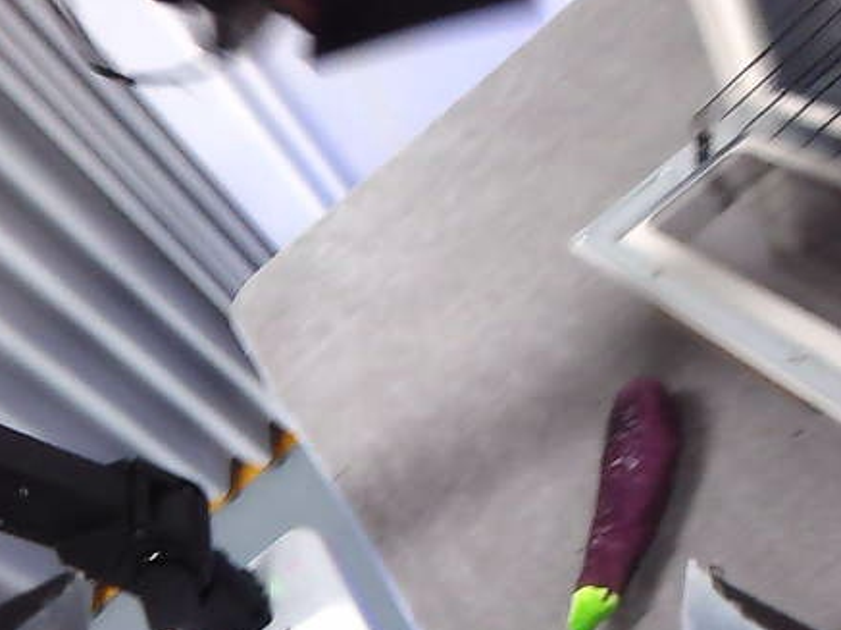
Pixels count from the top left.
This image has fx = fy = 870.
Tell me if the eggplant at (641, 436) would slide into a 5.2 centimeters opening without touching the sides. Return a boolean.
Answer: true
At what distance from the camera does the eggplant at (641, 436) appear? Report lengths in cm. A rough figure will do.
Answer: 51 centimeters
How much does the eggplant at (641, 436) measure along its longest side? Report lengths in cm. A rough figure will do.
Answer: 15 centimeters
